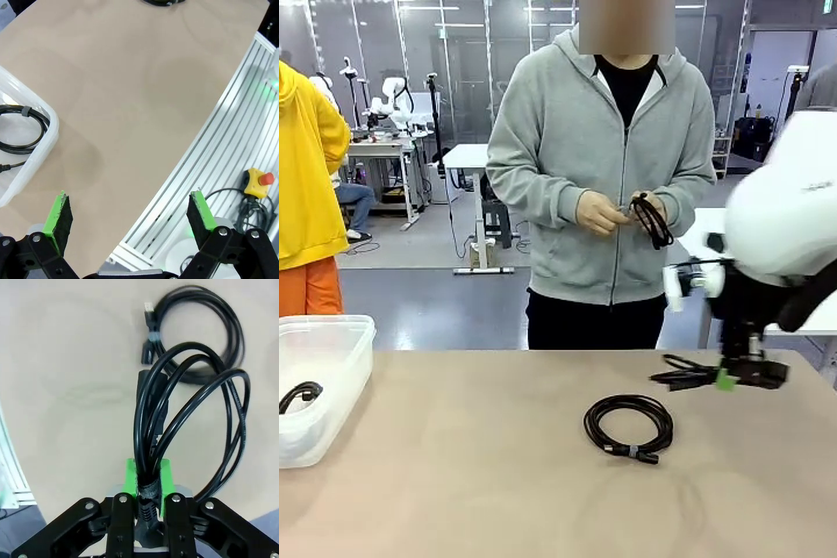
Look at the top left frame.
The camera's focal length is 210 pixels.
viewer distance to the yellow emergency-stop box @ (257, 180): 56.9 cm.
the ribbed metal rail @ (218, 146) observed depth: 63.4 cm.
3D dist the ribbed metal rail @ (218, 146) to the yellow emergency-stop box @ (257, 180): 16.6 cm.
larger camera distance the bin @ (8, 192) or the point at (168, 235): The point at (168, 235).
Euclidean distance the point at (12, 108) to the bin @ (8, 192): 16.2 cm.
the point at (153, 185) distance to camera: 43.8 cm.
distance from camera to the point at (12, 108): 35.1 cm.
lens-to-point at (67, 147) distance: 42.6 cm.
